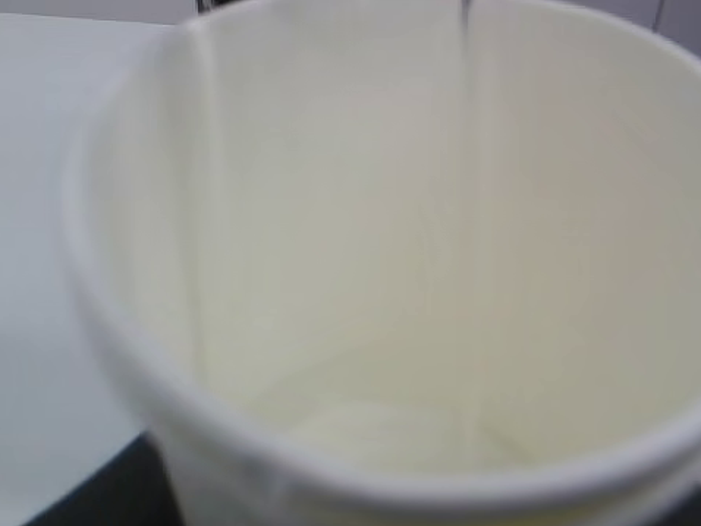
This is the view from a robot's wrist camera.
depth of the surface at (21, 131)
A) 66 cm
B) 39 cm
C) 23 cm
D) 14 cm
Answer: B
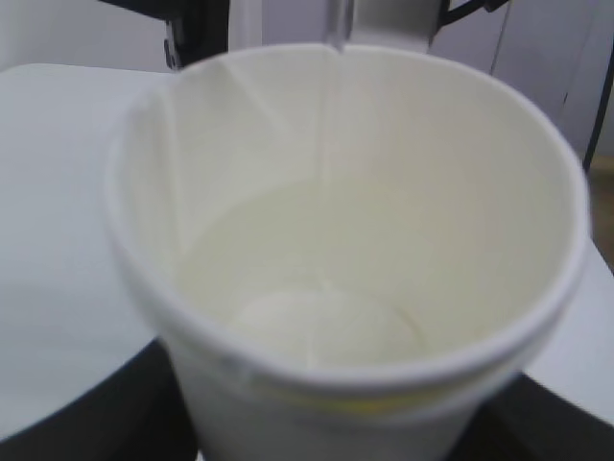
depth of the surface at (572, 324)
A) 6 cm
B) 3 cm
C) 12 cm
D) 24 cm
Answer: D
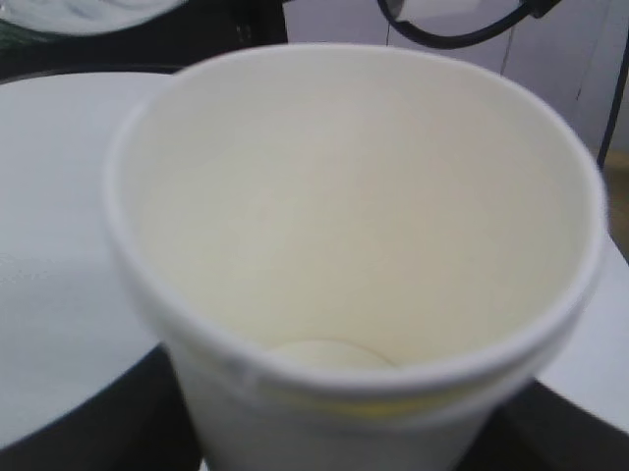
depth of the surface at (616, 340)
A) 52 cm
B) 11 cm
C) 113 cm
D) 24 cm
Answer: D
